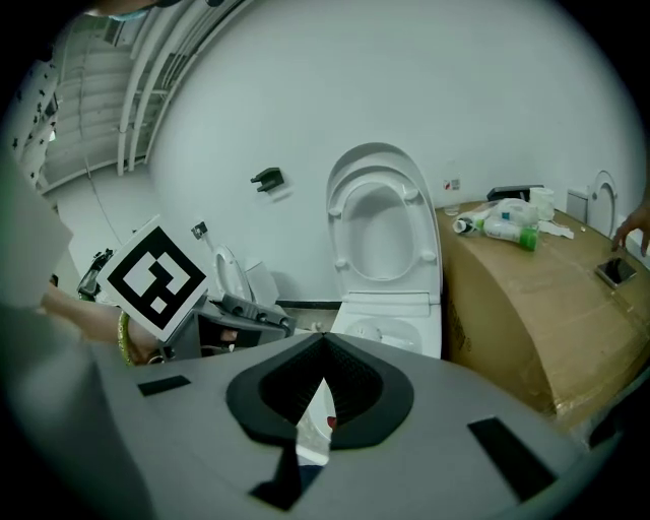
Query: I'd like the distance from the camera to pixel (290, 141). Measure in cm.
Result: About 71.3 cm.
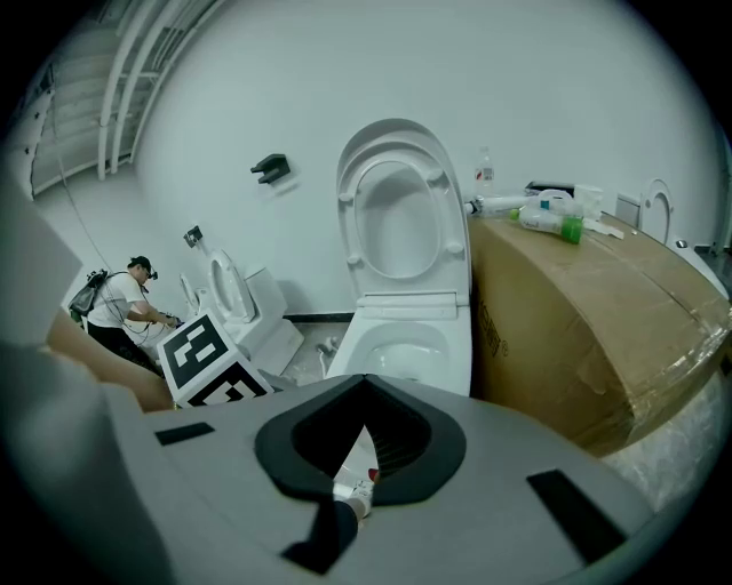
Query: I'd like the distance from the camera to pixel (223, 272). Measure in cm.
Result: About 79.0 cm.
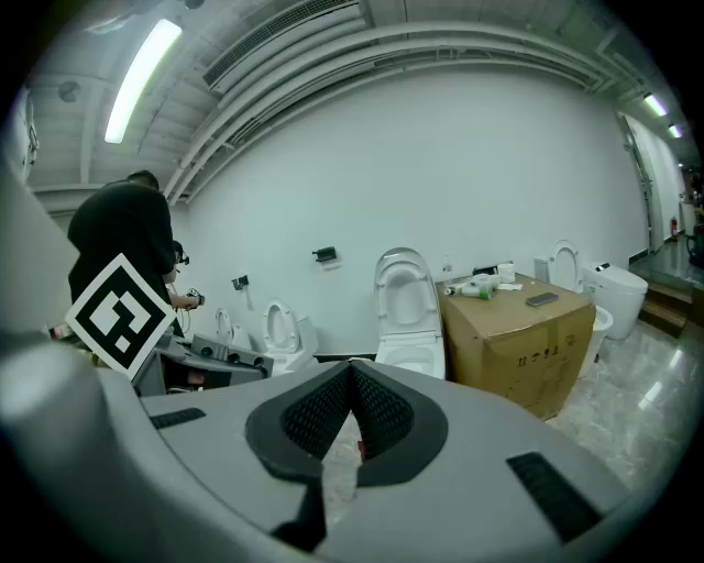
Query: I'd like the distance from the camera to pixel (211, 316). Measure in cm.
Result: About 214.4 cm.
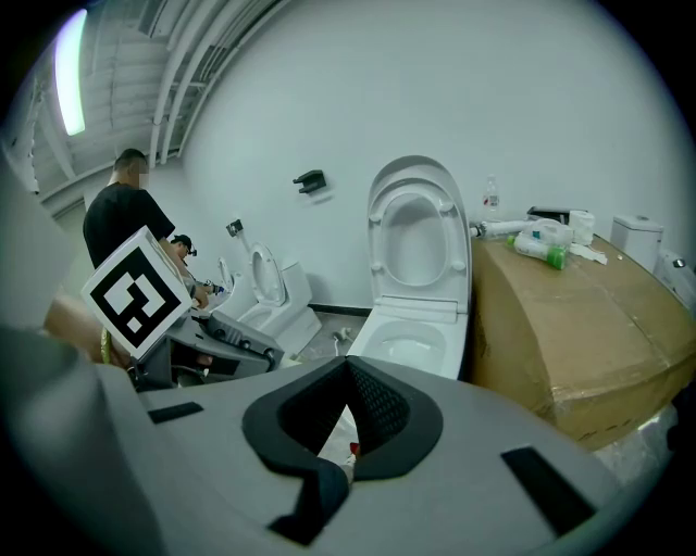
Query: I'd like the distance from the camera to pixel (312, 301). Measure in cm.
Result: About 152.8 cm.
